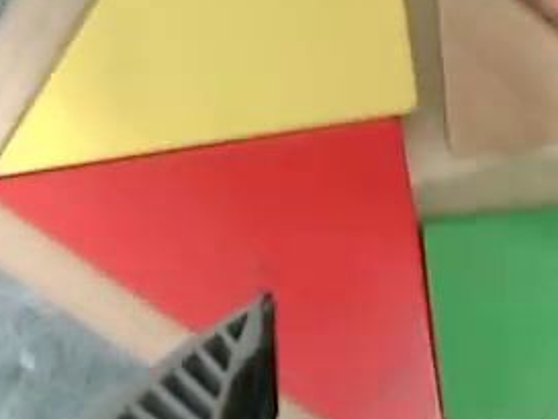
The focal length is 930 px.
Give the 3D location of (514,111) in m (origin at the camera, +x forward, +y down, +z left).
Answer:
(0.130, -0.014, -0.033)

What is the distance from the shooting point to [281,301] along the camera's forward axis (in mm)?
145

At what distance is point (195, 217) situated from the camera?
0.467 ft

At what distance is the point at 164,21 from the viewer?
5.21 inches

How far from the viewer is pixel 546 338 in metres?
0.141

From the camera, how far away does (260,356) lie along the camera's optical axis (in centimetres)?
11.3

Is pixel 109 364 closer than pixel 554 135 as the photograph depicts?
No

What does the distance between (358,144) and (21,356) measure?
0.229ft

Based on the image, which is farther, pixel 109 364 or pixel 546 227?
pixel 109 364

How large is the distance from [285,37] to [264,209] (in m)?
0.026

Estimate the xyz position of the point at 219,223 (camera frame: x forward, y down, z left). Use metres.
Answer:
(0.142, 0.002, 0.009)

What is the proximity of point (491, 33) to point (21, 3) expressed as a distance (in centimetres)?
6.8

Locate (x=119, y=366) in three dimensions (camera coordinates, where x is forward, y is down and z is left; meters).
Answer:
(0.160, 0.026, 0.027)

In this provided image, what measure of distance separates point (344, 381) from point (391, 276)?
0.063 ft

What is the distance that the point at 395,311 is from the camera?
5.63 inches

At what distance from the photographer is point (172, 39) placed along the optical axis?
13.3 cm

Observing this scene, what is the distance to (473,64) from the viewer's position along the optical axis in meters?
0.128

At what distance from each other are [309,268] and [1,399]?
0.061m

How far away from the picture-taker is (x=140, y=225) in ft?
0.472

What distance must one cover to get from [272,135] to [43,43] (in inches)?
1.41
